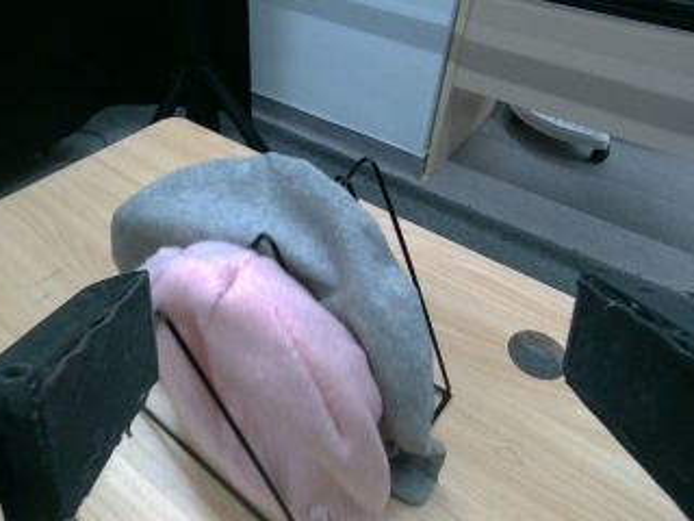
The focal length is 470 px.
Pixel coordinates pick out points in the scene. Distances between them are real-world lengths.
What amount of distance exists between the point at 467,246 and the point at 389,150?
1.483 ft

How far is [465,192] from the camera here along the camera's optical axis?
1.545 metres

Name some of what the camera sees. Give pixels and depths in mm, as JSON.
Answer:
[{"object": "pink hat", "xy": [296, 367], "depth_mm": 185}]

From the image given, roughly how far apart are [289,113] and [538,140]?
0.934m

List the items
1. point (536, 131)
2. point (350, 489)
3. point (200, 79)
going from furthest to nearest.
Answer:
point (536, 131) > point (200, 79) > point (350, 489)

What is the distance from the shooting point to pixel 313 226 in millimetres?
237

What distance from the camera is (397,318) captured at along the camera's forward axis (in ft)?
0.727

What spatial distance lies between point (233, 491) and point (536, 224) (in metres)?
1.333

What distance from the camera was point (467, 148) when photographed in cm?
172.9

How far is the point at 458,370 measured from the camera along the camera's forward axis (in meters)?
0.391

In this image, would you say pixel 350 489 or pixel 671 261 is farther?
pixel 671 261

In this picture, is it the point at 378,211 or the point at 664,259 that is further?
the point at 664,259

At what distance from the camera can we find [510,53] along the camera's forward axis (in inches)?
49.41

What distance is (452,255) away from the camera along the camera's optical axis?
0.486m

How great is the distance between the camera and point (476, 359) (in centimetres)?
39.9

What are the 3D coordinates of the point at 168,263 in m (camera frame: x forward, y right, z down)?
(0.187, -0.072, 0.001)

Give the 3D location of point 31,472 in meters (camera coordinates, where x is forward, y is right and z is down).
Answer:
(0.058, -0.041, 0.027)

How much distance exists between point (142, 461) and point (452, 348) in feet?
0.837
